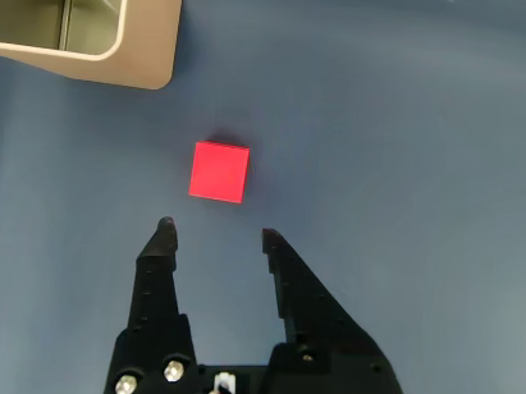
How far away from the viewer does the red cube sit? A rough figure will do.
169 millimeters.
How wide do my fingers need to spread to hold the red cube? A rough figure will do.
29 millimeters.
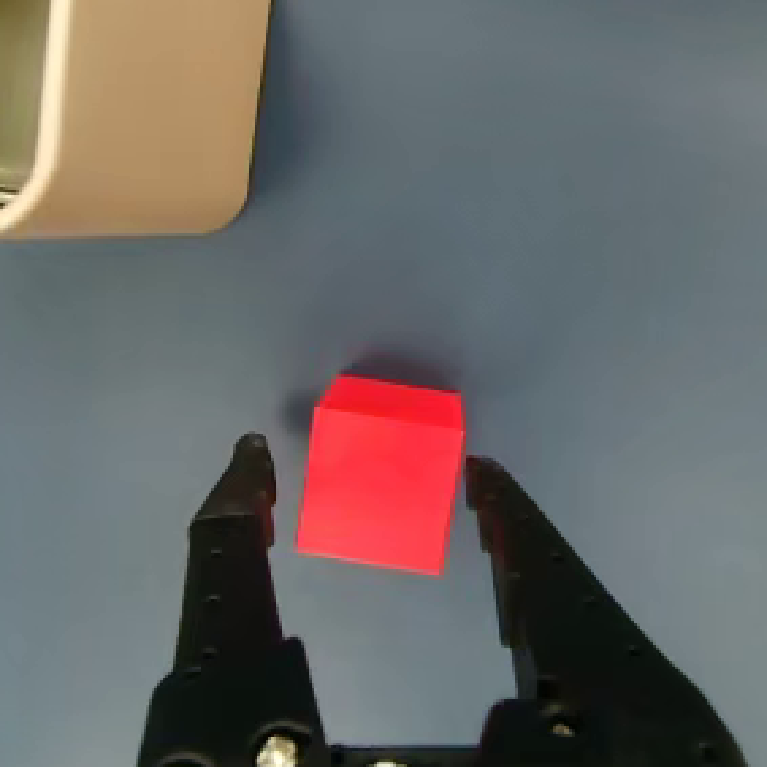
How far away from the viewer does the red cube sit? A rough figure will do.
135 millimeters.
